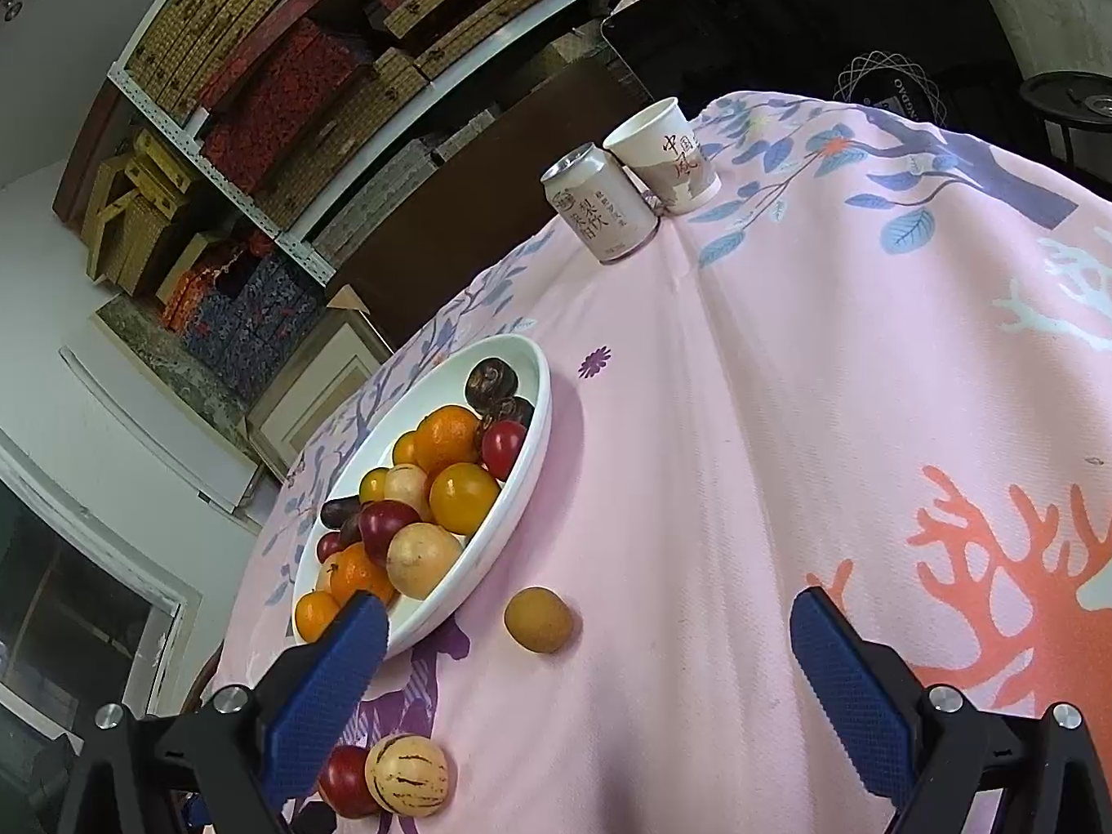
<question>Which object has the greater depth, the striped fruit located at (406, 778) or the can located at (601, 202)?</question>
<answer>the can</answer>
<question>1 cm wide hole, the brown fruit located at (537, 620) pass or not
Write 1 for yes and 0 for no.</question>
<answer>0</answer>
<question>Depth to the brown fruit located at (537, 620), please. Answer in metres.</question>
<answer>0.189 m</answer>
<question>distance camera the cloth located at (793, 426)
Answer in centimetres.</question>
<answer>18.0 cm</answer>
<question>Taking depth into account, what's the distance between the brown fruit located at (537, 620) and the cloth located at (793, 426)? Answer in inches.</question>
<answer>4.9 in</answer>
